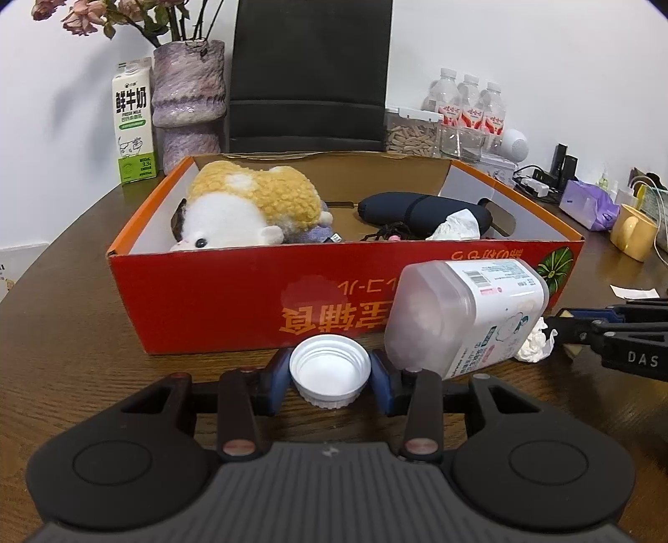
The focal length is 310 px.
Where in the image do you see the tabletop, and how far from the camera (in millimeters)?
(75, 334), 171 millimeters

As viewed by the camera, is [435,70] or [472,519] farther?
[435,70]

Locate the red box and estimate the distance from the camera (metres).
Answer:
[234, 293], 0.150 metres

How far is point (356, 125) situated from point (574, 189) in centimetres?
45.5

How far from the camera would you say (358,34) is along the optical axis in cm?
38.8

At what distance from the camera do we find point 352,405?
0.507 ft

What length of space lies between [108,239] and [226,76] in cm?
36.9

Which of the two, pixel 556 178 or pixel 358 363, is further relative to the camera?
pixel 556 178

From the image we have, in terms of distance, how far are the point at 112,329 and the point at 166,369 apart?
64 mm

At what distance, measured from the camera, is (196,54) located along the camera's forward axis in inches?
14.31

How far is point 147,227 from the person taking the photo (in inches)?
6.63

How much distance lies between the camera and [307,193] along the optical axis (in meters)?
0.227

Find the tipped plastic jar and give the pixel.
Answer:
(464, 313)

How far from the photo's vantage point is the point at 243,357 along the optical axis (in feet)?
0.576

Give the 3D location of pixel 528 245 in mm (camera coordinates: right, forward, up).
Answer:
(129, 174, 22)

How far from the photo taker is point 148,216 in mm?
175

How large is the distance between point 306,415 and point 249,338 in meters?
0.055

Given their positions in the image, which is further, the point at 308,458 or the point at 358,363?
the point at 358,363

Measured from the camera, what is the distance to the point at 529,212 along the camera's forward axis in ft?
0.836

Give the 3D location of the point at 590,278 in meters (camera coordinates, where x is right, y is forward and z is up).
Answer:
(0.320, 0.287, 0.001)

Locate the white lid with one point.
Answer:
(330,370)
